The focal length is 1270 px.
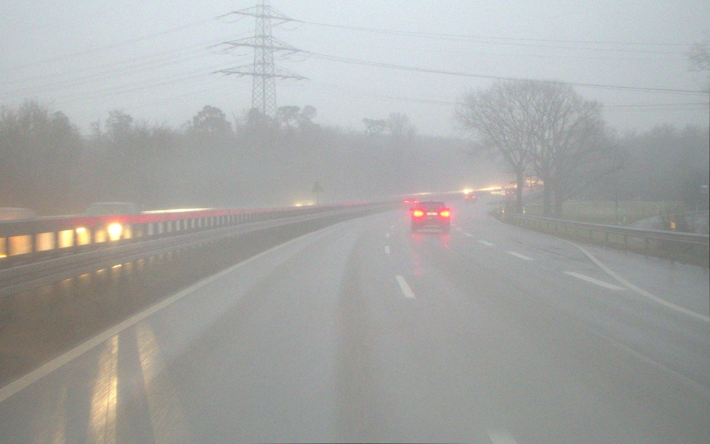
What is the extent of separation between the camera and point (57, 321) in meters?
15.1

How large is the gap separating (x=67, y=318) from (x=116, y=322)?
684 millimetres

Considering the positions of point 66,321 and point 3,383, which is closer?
point 3,383

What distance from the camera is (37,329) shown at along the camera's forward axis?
13878mm

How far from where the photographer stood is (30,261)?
16839 mm

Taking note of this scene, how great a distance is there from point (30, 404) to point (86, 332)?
4.85 metres

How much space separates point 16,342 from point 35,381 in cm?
285

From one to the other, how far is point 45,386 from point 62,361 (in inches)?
53.6

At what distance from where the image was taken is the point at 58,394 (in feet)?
33.5

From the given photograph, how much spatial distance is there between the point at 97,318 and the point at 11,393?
6.12 m

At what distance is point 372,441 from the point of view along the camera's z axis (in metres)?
8.27

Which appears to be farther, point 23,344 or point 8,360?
point 23,344

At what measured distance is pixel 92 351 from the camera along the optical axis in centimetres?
1284

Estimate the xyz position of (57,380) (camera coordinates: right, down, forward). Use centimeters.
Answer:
(-251, 138, 1078)

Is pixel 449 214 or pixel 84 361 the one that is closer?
pixel 84 361

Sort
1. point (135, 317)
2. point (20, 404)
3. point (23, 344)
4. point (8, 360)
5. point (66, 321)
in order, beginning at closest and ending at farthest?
1. point (20, 404)
2. point (8, 360)
3. point (23, 344)
4. point (66, 321)
5. point (135, 317)

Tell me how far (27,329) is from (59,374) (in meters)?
2.95

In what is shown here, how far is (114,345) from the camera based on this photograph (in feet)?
44.0

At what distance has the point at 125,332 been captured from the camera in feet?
48.1

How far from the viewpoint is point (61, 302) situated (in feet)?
58.4

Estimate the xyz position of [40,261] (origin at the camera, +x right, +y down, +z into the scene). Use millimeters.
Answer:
(-4169, 588, 16927)

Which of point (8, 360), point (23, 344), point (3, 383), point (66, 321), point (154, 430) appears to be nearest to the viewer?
point (154, 430)

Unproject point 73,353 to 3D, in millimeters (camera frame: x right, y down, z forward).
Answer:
(-2720, 1315, 12329)
